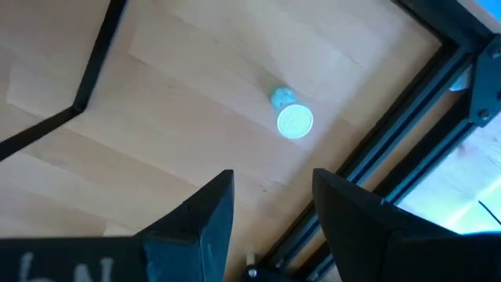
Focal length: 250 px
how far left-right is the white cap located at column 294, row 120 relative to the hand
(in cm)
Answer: 2.1 centimeters to the right
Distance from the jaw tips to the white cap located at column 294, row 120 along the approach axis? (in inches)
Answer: 2.9 inches
